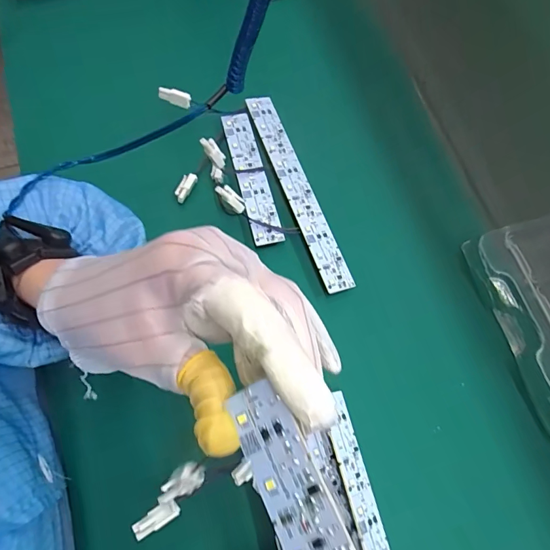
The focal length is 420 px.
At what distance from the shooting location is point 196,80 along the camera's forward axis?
22.66 inches

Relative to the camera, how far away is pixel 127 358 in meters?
0.171

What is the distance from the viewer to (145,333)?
0.163m

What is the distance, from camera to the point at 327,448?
0.283 metres

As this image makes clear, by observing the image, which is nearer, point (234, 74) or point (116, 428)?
point (234, 74)

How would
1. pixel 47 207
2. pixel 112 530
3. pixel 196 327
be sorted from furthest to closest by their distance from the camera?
pixel 112 530
pixel 47 207
pixel 196 327

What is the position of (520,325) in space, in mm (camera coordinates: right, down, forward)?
(178, 36, 304)

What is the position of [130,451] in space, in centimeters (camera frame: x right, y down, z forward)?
(-10.5, 12.8, 30.3)

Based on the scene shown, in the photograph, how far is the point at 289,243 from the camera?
335 mm

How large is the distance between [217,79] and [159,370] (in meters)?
0.518

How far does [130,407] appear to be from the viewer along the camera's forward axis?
30.6 cm

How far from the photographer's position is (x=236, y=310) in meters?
0.145

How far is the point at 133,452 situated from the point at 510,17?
0.830 meters

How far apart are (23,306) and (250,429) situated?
0.147 m

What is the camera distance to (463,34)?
69.4cm

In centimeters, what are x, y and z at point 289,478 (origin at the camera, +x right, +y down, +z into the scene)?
(0.5, 6.9, 14.1)

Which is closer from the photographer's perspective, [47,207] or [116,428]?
[47,207]

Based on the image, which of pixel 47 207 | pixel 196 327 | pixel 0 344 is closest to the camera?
pixel 196 327

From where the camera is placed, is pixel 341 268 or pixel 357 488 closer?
pixel 357 488

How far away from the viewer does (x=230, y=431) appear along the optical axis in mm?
149

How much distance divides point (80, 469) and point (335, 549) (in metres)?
0.238

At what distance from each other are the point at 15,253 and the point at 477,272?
12.21 inches

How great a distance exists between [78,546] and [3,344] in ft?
0.537
